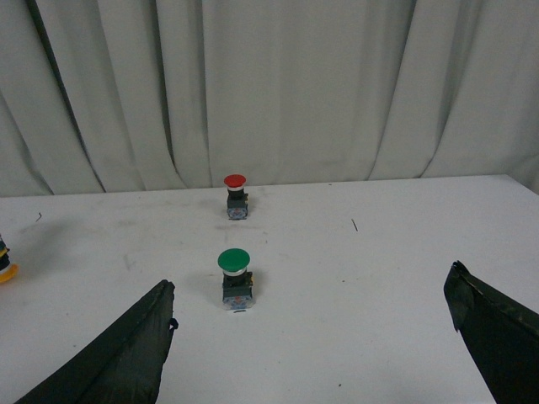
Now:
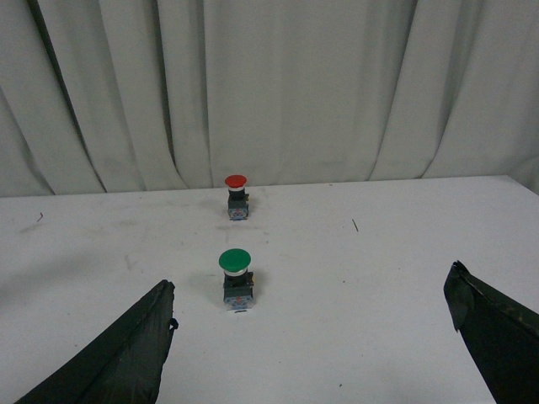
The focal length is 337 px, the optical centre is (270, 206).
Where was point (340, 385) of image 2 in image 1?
[340, 384]
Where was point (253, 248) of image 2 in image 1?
[252, 248]
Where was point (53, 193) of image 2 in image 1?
[52, 193]
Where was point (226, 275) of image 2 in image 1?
[226, 275]
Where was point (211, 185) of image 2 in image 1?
[210, 185]
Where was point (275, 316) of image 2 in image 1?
[275, 315]
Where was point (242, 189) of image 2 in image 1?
[242, 189]
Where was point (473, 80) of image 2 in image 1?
[472, 79]
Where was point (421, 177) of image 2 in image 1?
[420, 176]
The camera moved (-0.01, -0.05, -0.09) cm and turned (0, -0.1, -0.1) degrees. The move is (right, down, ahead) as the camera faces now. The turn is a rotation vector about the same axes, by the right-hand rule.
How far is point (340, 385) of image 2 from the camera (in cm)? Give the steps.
Same point in image 1: (340, 384)
Lens distortion: small
Corrected for the turn = (340, 384) rotated by (0, 0.1, 0.1) degrees = (340, 384)
Disparity in y = 384 - 385 = -1 px, too small to triangulate
Depth: about 34.3 cm
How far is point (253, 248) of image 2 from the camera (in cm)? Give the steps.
Same point in image 1: (252, 248)
Lens distortion: small
Corrected for the turn = (252, 248) rotated by (0, 0.1, 0.1) degrees = (253, 248)
Disparity in x = 253 - 253 = 0 px, too small to triangulate
Depth: about 54.1 cm
